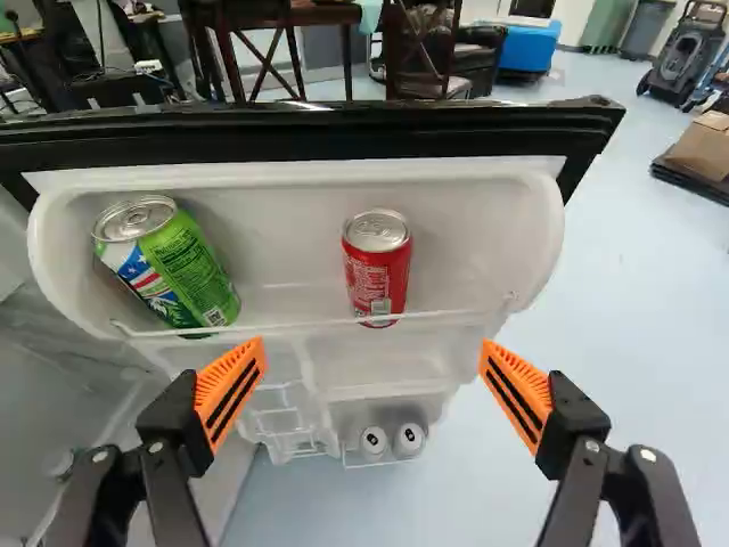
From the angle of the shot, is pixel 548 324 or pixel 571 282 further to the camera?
pixel 571 282

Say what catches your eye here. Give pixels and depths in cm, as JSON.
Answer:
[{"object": "red can", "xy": [378, 270], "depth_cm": 20.5}, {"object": "green can", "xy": [171, 268], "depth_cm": 19.2}]

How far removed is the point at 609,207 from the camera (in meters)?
1.569

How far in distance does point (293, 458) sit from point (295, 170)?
0.759 metres

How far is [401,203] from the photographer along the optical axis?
23.1cm

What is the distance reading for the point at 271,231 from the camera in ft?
0.803

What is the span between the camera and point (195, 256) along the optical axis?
0.204 metres

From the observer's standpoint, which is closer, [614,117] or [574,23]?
[614,117]

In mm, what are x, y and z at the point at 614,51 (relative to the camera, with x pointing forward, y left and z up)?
(4711, -4329, 4206)

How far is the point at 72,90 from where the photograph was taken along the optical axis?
3.278 ft

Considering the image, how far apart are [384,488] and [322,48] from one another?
3.788 meters

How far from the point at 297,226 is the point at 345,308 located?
9.3 cm

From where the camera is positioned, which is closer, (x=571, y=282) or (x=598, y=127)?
(x=598, y=127)

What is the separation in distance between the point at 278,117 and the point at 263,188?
5.2cm

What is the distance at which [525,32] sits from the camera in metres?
2.702

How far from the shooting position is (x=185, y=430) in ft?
0.352

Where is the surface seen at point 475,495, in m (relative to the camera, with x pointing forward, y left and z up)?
(0.664, -0.246, -0.520)

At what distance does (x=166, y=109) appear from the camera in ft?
0.564
